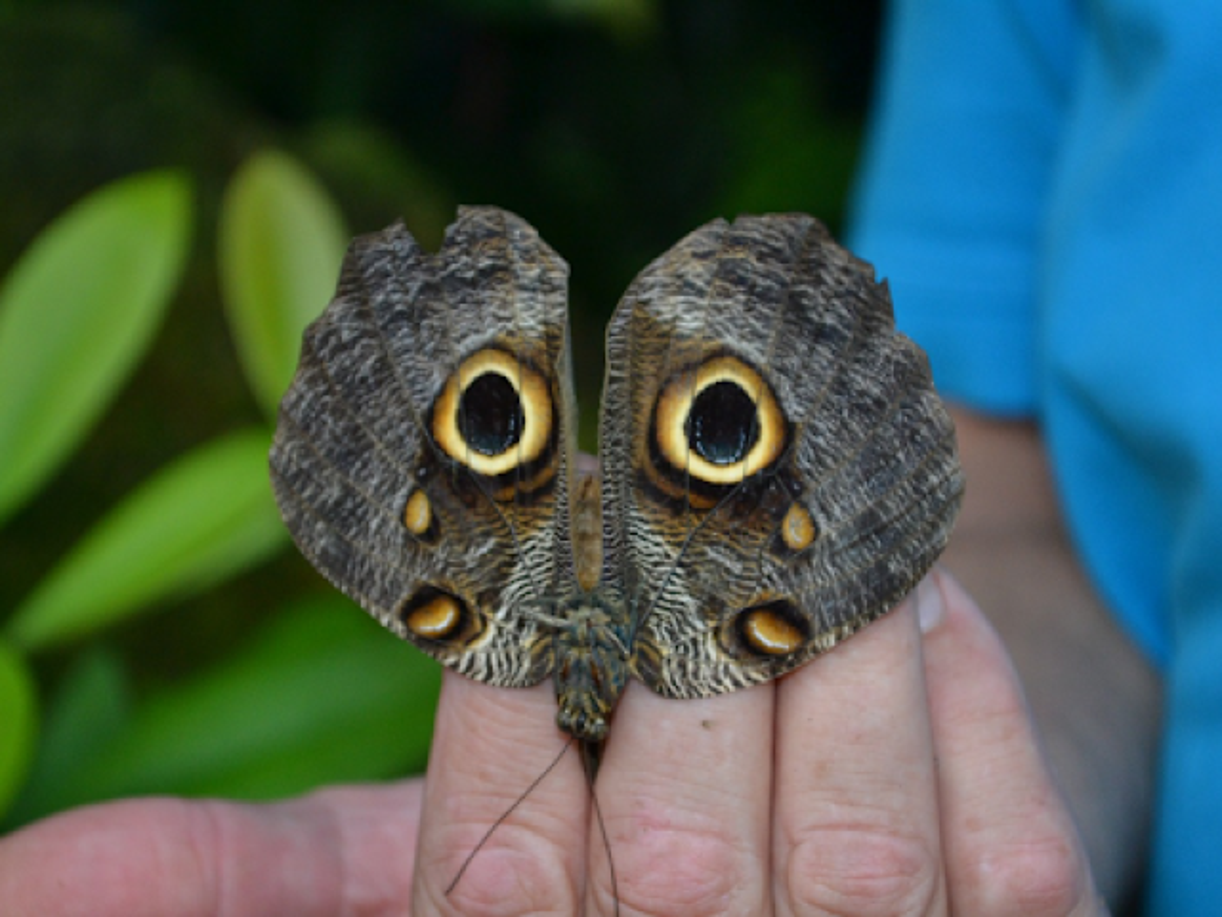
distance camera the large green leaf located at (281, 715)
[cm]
The depth is 25.8 centimeters.

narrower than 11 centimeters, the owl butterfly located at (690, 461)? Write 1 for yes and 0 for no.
1

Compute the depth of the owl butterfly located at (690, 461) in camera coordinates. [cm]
That's 18.1 centimeters.

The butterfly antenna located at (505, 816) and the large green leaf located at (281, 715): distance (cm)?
Estimated: 8.0 centimeters.

